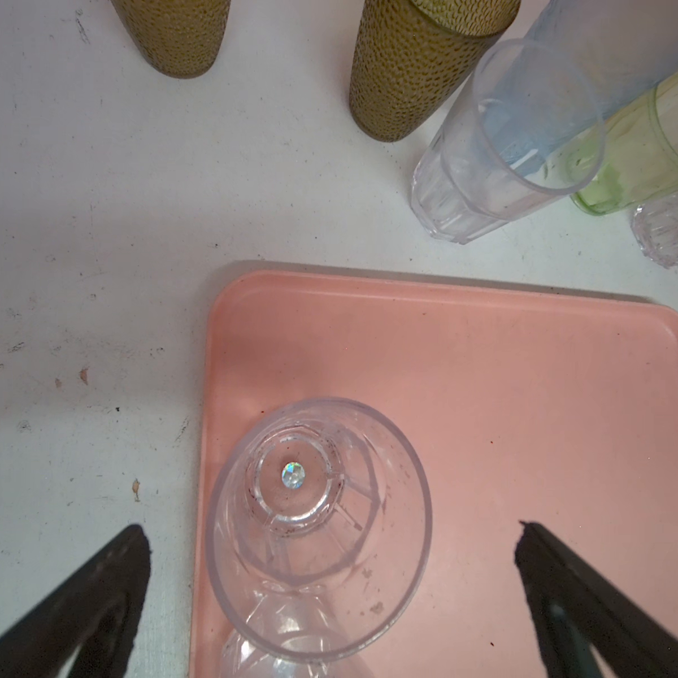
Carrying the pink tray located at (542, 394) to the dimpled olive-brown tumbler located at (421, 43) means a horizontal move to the left in the frame.
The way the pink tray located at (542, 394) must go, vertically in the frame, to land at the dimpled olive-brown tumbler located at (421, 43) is up.
